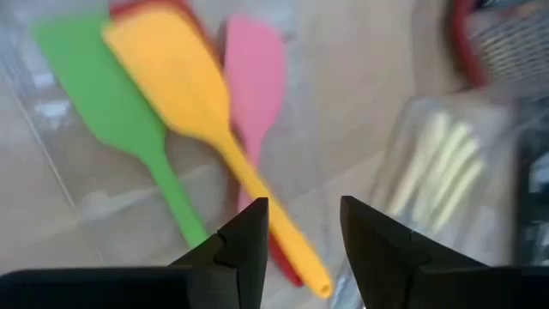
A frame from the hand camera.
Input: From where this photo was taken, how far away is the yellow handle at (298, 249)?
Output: approx. 16.5 centimeters
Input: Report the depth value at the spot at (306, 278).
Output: approx. 17.2 centimeters
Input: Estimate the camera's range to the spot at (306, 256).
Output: approx. 16.9 centimeters
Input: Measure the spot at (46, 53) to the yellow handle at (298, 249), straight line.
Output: approx. 15.0 centimeters
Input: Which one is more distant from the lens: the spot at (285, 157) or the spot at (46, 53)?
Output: the spot at (285, 157)
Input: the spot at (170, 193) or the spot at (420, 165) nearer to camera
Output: the spot at (170, 193)
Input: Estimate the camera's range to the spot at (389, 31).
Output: approx. 19.3 centimeters
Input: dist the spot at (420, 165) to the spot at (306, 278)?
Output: approx. 14.5 centimeters
